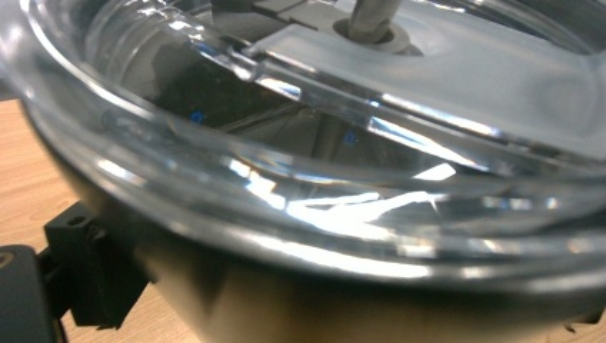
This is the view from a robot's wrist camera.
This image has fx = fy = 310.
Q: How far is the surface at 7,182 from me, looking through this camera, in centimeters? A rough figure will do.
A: 28 centimeters
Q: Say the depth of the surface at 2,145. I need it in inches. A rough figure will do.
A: 12 inches
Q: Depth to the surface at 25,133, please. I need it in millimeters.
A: 332 millimeters
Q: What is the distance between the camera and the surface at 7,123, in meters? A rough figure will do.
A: 0.34 meters
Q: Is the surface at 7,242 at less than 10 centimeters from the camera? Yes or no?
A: No
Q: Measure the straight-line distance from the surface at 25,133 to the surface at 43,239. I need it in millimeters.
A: 157 millimeters
